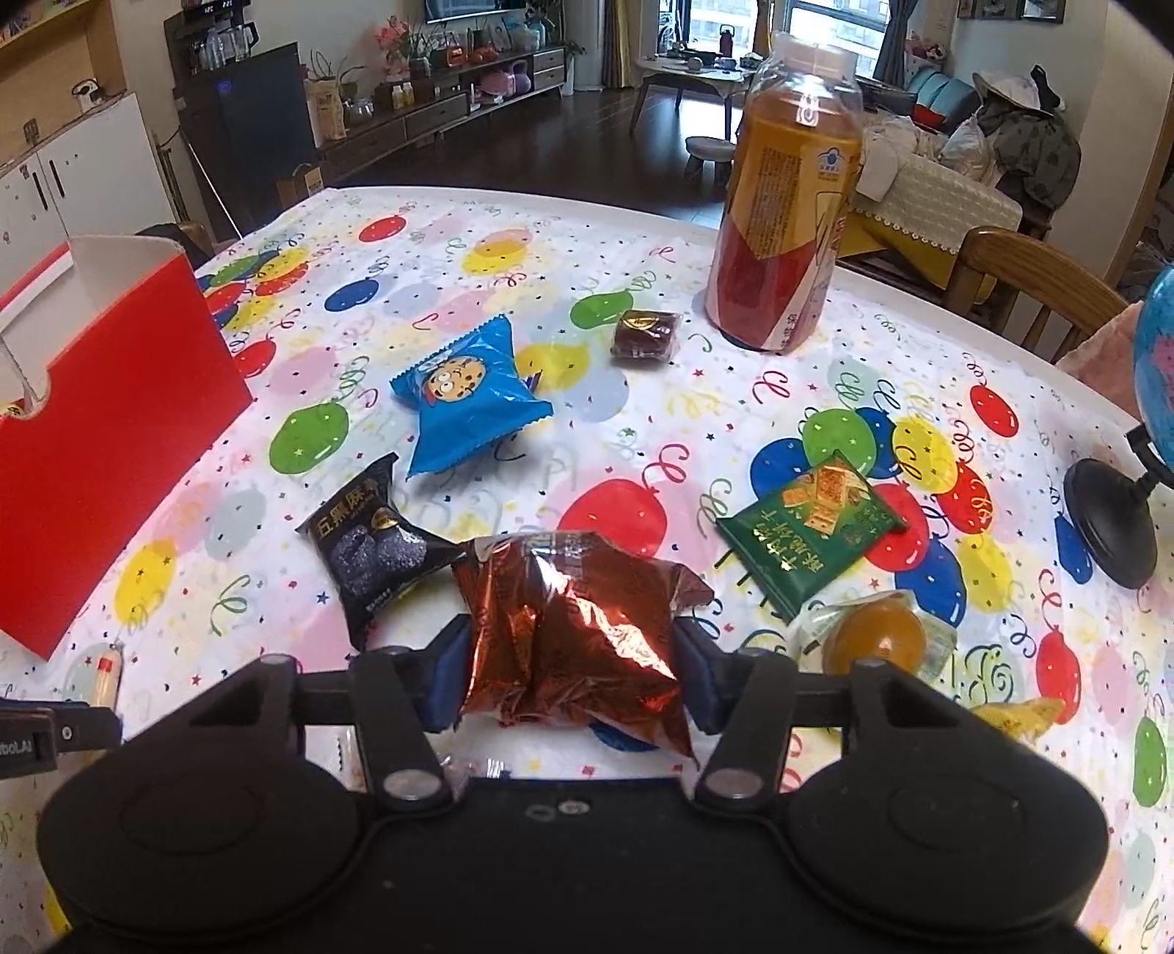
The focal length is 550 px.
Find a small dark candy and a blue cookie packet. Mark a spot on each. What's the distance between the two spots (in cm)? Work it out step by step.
Small dark candy: pixel (645, 335), depth ≈ 27.2 cm
Blue cookie packet: pixel (470, 397), depth ≈ 22.0 cm
Offset in the image plane ≈ 9.0 cm
Depth offset = 27.2 − 22.0 = 5.2 cm
Total distance = √(offset in the image plane² + depth offset²) = √(9.0² + 5.2²) = 10.4 cm
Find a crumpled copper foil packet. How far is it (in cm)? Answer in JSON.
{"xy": [580, 610], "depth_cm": 13.5}
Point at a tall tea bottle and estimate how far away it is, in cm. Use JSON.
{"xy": [784, 206], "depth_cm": 23.0}
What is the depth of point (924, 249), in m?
1.358
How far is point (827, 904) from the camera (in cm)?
3.7
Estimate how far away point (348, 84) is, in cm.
198.8
